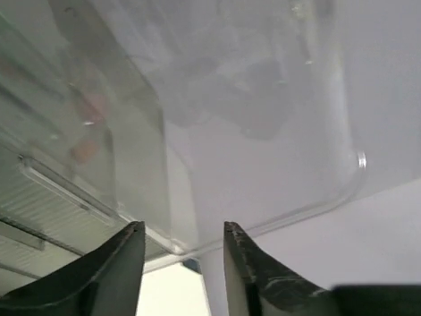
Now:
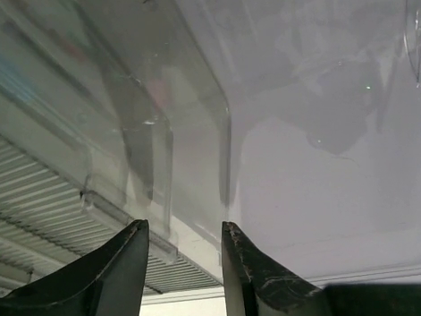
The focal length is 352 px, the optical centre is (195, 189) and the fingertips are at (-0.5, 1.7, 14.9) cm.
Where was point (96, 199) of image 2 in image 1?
[35, 164]
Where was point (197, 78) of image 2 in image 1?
[123, 75]
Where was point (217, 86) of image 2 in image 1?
[145, 82]
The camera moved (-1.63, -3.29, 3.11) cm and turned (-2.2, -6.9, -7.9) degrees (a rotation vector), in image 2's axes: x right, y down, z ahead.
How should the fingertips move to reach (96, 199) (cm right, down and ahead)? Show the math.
In image 1: (35, 164)
Lens distortion: small
Corrected for the turn = (35, 164) rotated by (2.2, 6.9, 7.9) degrees = (89, 134)
Parallax in y = 134 − 199 = -65 px
Pixels from centre = 134 − 189 = -55 px
Depth = (focal length × move down − pixels from centre × move ahead) / parallax = (352 × (-3.29) − (-55) × 3.11) / (-65) = (-1158.08 − (-171.05)) / (-65) = -987.03 / (-65) = 15.2 cm
Right of the camera = (x − centre x) × depth / focal length = (96 − 195) × 15.2 / 352 = -4.3 cm
Down from the camera = (y − centre y) × depth / focal length = (199 − 189) × 15.2 / 352 = 0.4 cm
From the fingertips = (right, down, depth) − fingertips = (-4.3, 0.4, 15.2) − (-0.5, 1.7, 14.9) = (-3.8, -1.3, 0.3) cm
Would the fingertips close on that exact spot? maybe
